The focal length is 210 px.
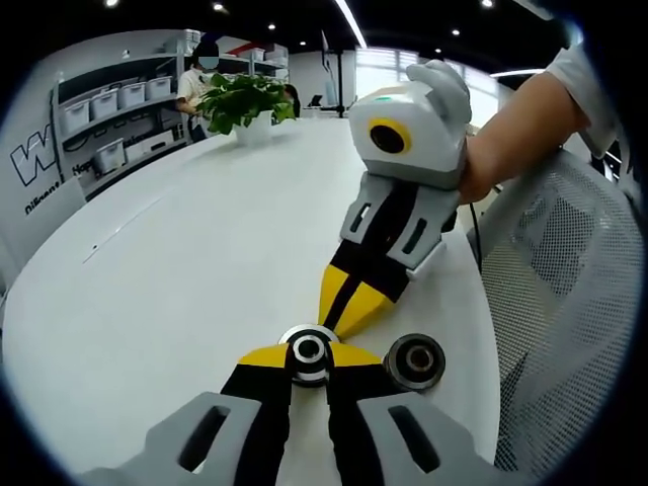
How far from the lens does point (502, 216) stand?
0.657ft

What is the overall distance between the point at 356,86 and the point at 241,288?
5.289m

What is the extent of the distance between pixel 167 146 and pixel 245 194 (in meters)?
2.117

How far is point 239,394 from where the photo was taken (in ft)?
0.199

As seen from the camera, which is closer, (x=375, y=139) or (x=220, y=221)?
(x=375, y=139)

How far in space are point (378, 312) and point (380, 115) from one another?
0.118m

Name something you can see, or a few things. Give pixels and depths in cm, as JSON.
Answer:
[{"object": "potted plant", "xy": [243, 98], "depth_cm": 54.3}]

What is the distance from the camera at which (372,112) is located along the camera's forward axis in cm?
10.4

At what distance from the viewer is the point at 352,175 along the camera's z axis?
395mm

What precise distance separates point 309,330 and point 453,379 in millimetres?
112

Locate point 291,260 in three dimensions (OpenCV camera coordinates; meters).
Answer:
(-0.029, 0.013, 0.211)

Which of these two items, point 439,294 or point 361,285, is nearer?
point 361,285

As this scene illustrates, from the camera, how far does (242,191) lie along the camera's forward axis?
347 mm

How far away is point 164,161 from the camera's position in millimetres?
685

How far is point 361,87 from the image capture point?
384.8 centimetres

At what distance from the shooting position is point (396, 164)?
0.421ft

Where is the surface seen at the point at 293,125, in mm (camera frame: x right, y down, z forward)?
(-160, -714, 1103)
